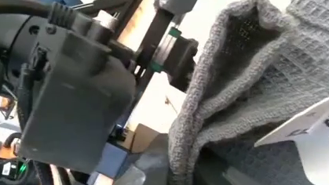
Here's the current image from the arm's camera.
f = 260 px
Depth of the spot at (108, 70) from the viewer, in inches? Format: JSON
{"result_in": 4}
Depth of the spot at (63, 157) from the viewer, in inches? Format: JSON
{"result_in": 4}
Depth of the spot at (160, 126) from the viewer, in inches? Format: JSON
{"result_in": 10}
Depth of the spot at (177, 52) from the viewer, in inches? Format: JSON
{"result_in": 6}
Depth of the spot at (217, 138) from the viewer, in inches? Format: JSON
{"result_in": 4}
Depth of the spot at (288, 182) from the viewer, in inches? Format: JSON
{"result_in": 4}
